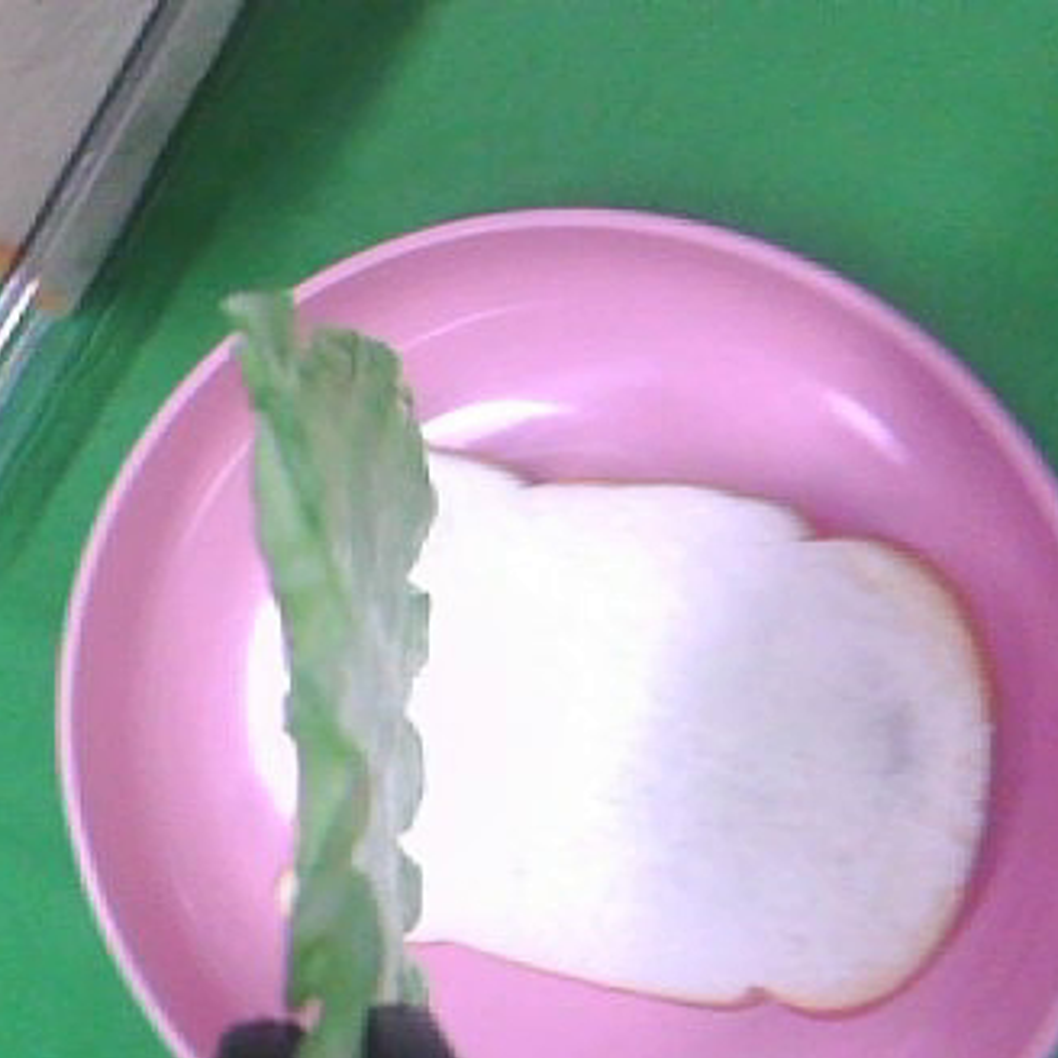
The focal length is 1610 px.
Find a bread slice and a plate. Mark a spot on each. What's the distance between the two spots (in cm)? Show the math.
Bread slice: pixel (704, 717), depth ≈ 31.3 cm
Plate: pixel (575, 340), depth ≈ 33.7 cm
Difference in the image plane ≈ 8.1 cm
Depth difference = 33.7 − 31.3 = 2.4 cm
Distance = √(difference in the image plane² + depth difference²) = √(8.1² + 2.4²) = 8.4 cm
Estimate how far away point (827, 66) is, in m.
0.334
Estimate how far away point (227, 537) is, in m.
0.355
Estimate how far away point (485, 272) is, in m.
0.331
